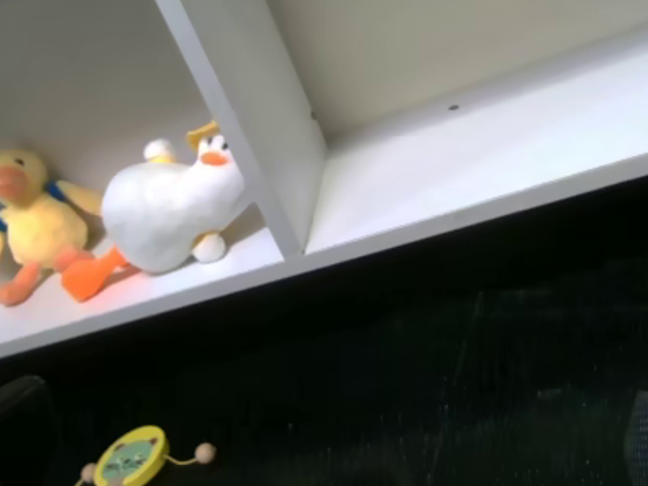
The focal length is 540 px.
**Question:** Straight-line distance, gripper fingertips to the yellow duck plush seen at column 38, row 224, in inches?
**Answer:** I'd put it at 16.5 inches.

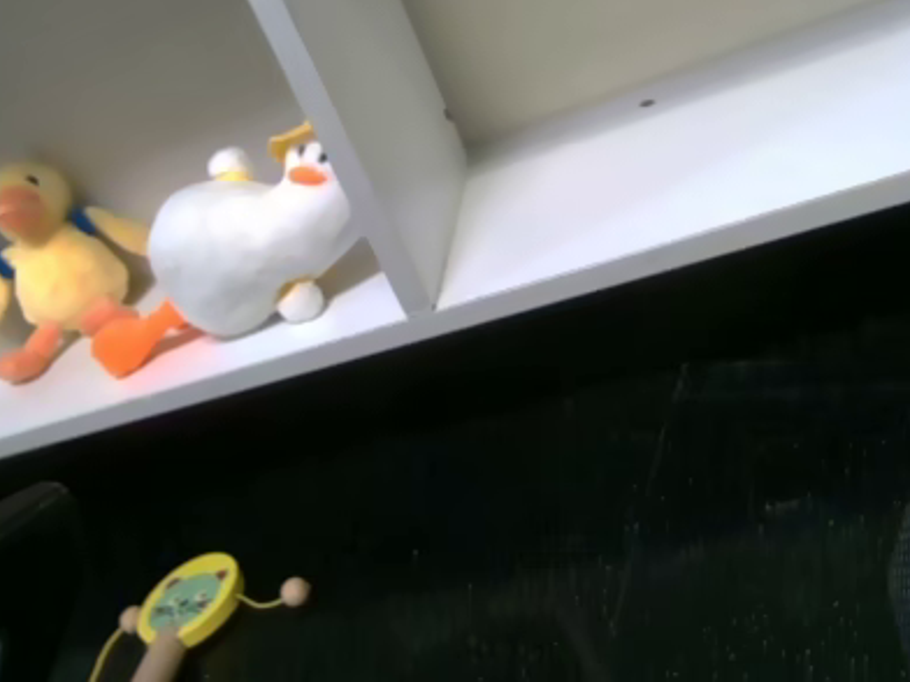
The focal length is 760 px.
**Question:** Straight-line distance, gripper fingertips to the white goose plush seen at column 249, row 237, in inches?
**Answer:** I'd put it at 10.5 inches.

